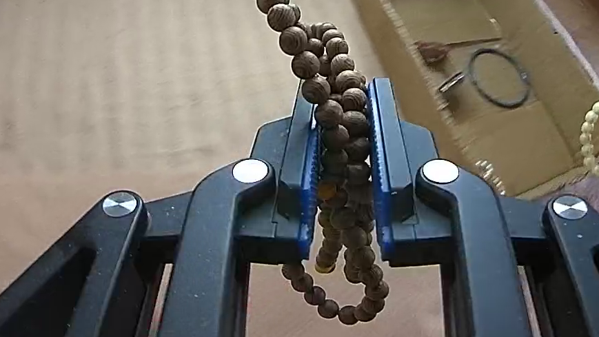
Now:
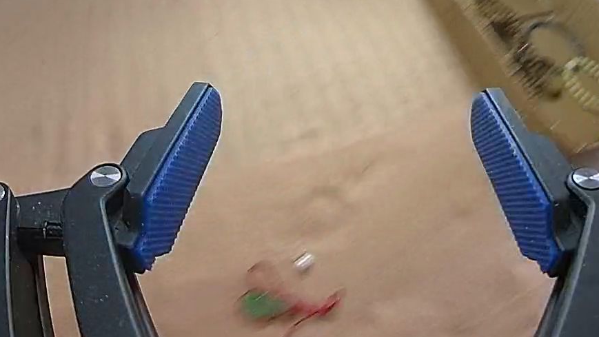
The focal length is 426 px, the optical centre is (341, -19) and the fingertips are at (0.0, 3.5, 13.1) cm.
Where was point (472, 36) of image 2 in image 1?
[402, 59]
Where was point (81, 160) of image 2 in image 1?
out of view
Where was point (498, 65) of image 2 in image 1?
[429, 94]
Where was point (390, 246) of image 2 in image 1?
[279, 284]
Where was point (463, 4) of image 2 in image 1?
[398, 21]
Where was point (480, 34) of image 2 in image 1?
[412, 57]
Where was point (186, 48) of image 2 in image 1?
[93, 39]
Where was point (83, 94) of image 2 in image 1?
out of view
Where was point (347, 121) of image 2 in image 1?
[247, 138]
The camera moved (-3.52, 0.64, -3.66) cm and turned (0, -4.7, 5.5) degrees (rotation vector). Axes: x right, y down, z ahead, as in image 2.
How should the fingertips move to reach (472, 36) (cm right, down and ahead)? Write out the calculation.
Match in image 1: (402, 59)
Lens distortion: too large to triangulate
Depth by eye ~ 35.6 cm
Right of the camera ~ 11.4 cm
Down from the camera ~ 4.8 cm
Offset = (right, down, depth) - fingertips = (11.4, 4.8, 35.6) - (0.0, 3.5, 13.1) = (11.4, 1.3, 22.5) cm
If I closed now, would that point be between the fingertips? no
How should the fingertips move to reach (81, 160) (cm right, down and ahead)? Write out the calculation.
Match in image 1: out of view, so can't triangulate
Depth by eye ~ 24.6 cm
Right of the camera ~ -18.9 cm
Down from the camera ~ 13.0 cm
Offset = (right, down, depth) - fingertips = (-18.9, 13.0, 24.6) - (0.0, 3.5, 13.1) = (-18.9, 9.5, 11.5) cm
If I closed now, would that point be between the fingertips? no
